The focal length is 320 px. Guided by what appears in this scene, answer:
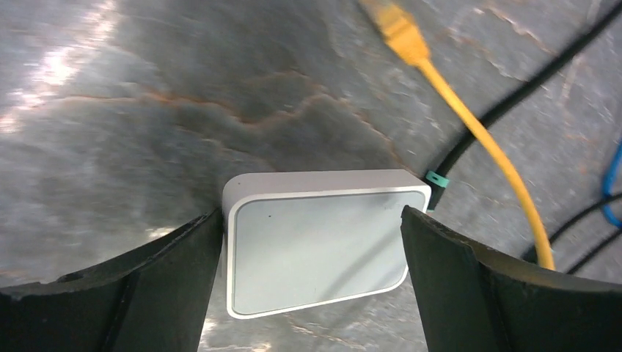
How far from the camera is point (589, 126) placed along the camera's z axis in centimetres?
23.0

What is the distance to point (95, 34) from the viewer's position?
0.11 meters

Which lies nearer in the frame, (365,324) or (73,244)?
(73,244)

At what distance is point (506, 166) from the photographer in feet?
0.63

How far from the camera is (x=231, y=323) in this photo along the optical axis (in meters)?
0.18

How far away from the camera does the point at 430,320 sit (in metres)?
0.11

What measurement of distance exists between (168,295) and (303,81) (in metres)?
0.10

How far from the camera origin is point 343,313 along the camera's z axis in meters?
0.22

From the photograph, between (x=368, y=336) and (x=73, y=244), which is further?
(x=368, y=336)

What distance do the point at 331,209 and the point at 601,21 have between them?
0.20m

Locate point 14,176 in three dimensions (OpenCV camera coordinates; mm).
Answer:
(-110, 0, 115)

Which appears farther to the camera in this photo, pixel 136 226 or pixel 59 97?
pixel 136 226

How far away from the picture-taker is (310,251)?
6.05 inches

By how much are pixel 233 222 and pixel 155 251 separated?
1.66 inches

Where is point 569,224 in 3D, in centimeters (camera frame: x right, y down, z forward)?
(21.8, 4.1, 27.0)

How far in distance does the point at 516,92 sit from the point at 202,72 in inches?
6.97

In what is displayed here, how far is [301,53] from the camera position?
0.441ft
